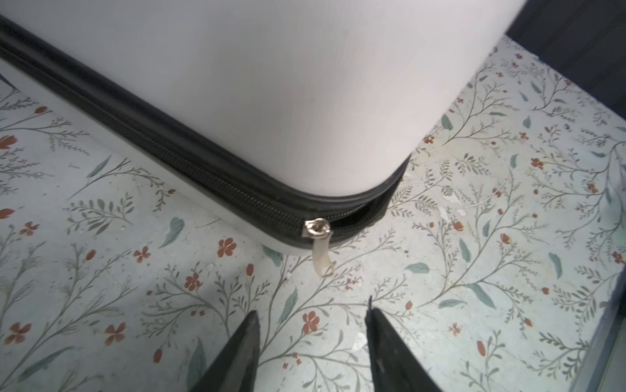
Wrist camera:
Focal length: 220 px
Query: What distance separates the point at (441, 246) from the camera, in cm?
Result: roughly 23.4 centimetres
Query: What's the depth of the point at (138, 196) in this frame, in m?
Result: roughly 0.207 metres
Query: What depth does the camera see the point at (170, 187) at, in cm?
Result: roughly 21.6 centimetres
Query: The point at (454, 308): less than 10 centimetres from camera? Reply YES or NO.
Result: NO
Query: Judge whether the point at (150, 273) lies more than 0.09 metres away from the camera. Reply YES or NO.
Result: YES
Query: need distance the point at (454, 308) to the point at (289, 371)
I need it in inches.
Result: roughly 6.3 inches
